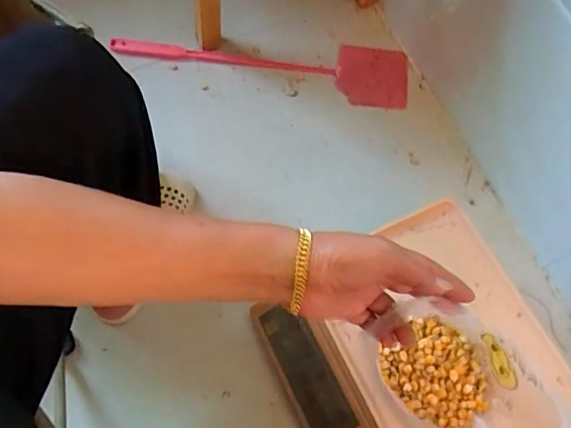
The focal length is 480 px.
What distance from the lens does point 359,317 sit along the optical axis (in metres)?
0.404

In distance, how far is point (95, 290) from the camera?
0.985ft

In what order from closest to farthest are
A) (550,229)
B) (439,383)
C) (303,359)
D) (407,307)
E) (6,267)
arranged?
(6,267) < (407,307) < (439,383) < (303,359) < (550,229)

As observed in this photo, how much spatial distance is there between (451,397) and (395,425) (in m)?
0.071

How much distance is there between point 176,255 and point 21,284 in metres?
0.094

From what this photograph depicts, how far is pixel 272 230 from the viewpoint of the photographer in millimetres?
337

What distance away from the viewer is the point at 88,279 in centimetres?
29.3

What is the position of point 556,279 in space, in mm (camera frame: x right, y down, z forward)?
(403, 98, 722)

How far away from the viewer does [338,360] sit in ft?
1.874

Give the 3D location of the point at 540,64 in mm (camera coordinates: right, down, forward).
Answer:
(332, -195, 631)

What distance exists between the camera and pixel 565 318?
72.4cm

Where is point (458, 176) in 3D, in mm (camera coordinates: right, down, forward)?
(285, -61, 795)

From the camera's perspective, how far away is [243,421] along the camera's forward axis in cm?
64.7

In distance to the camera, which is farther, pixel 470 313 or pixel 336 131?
pixel 336 131

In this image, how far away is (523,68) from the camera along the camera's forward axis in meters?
0.667

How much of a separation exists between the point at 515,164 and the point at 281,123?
0.378 metres

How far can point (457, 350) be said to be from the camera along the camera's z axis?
0.563m

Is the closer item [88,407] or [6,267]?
[6,267]

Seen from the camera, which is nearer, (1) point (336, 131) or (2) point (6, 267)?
(2) point (6, 267)

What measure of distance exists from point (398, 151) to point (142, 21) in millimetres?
662

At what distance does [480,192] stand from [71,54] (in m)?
0.667

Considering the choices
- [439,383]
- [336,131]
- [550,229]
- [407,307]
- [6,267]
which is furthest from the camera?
[336,131]

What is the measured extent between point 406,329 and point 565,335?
0.468 m
